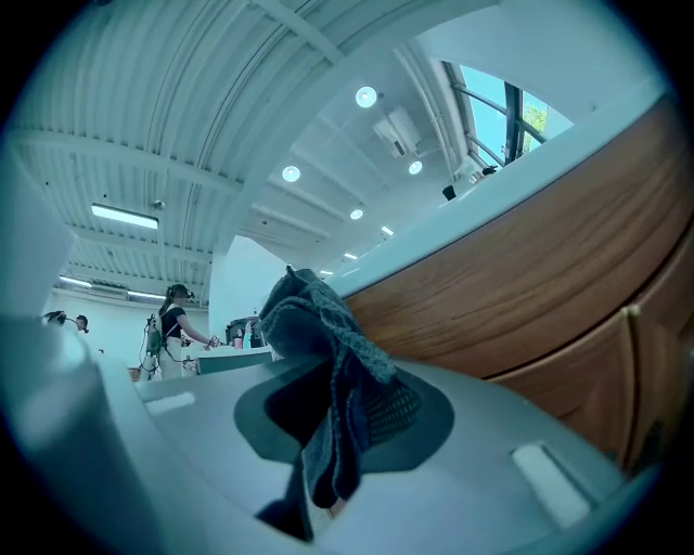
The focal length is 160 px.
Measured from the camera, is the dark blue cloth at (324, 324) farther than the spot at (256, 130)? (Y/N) N
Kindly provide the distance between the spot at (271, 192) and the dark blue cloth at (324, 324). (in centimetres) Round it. Somewhere around 657 centimetres.
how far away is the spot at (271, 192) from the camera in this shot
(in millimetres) About 5313 millimetres from the camera.
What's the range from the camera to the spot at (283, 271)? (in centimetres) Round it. It's 457 centimetres away.
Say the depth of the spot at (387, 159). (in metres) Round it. Roughly 5.25 metres from the viewpoint.
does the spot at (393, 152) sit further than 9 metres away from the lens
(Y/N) N
